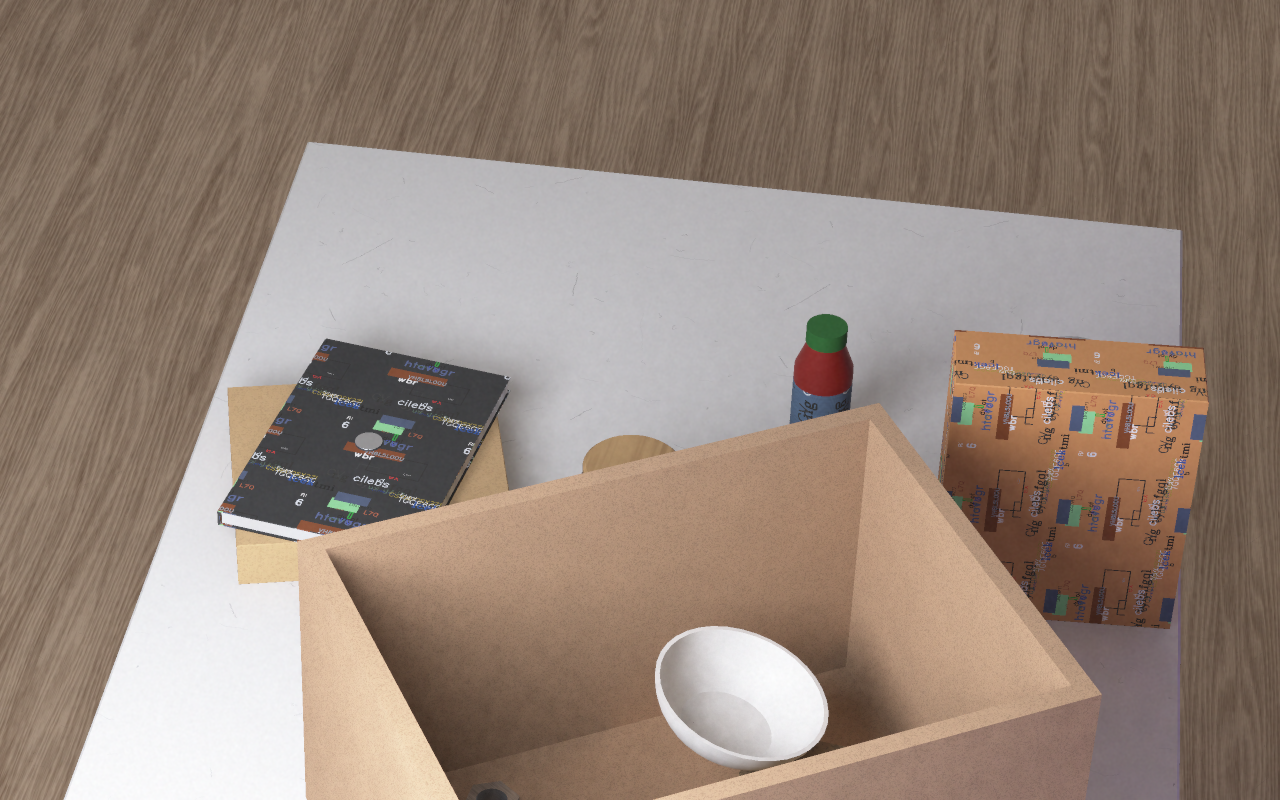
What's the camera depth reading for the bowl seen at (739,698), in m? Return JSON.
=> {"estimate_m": 2.24}
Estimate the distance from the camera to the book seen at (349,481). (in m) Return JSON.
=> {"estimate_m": 2.44}
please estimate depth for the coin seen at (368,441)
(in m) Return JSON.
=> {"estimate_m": 2.48}
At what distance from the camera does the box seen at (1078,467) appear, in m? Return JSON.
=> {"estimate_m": 2.34}
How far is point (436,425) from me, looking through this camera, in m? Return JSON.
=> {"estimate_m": 2.50}
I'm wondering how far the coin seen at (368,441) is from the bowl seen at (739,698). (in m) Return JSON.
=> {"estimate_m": 0.39}
